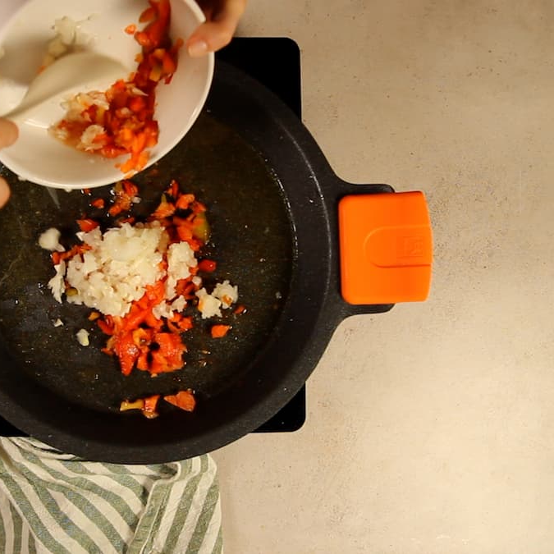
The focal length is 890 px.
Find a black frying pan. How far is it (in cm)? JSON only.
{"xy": [247, 253], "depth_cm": 74.0}
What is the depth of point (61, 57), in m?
0.597
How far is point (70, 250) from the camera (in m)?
0.732
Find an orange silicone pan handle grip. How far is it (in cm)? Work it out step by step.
Location: (385, 248)
Edge pixels: (385, 194), (385, 303)
Size in pixels = 303 - 194 = 109 px
True size ≈ 8.5 cm
Distance from the camera = focal length × true size / size in pixels = 890 × 8.5 / 109 = 69.4 cm
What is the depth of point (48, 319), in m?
0.743
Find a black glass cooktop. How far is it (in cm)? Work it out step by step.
Location: (287, 88)
Edge pixels: (255, 431), (281, 38)
Size in pixels = √((281 - 255)² + (431 - 38)²) = 394 px
True size ≈ 33.3 cm
Distance from the camera = focal length × true size / size in pixels = 890 × 33.3 / 394 = 75.2 cm
